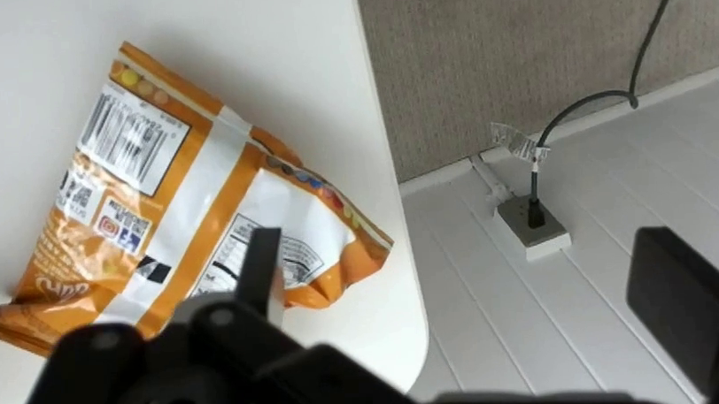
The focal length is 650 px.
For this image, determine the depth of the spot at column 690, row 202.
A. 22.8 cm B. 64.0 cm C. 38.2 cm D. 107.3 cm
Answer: D.
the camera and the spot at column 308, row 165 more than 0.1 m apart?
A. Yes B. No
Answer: A.
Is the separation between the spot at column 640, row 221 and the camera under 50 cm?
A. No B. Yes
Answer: A.
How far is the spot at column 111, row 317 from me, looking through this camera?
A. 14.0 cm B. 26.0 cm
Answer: B.
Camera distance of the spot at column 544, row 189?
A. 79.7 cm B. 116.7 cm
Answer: B.
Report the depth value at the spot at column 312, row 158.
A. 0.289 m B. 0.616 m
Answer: A.
